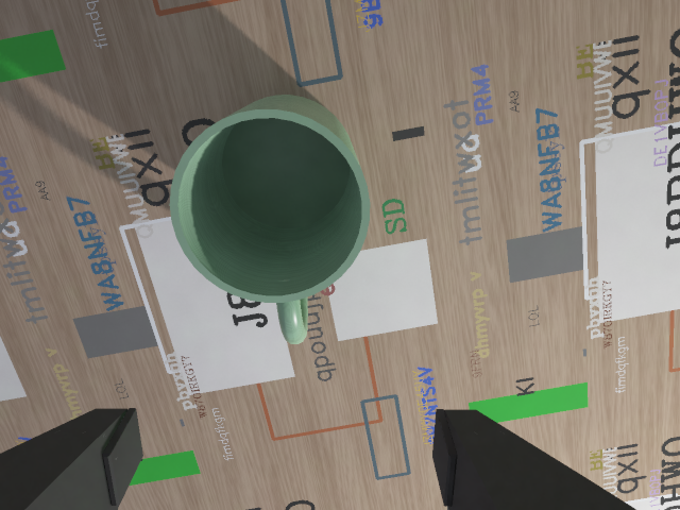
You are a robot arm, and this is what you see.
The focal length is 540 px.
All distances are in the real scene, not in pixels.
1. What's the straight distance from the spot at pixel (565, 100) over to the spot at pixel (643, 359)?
17.0cm
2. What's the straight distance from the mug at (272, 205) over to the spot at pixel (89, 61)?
11.5cm
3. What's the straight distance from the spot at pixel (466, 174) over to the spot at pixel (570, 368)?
14.2cm
